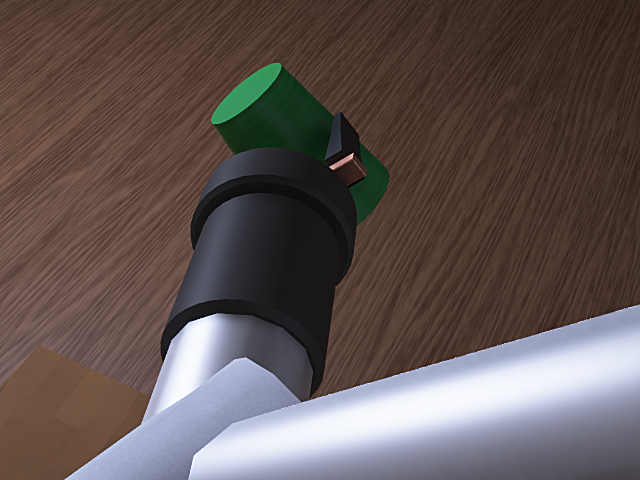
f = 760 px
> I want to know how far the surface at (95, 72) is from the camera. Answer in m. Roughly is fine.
~2.7 m
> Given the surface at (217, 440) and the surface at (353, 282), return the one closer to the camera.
the surface at (217, 440)
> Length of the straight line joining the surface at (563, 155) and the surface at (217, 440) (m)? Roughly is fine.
~2.3 m
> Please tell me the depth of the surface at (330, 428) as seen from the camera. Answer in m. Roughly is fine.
~0.2 m
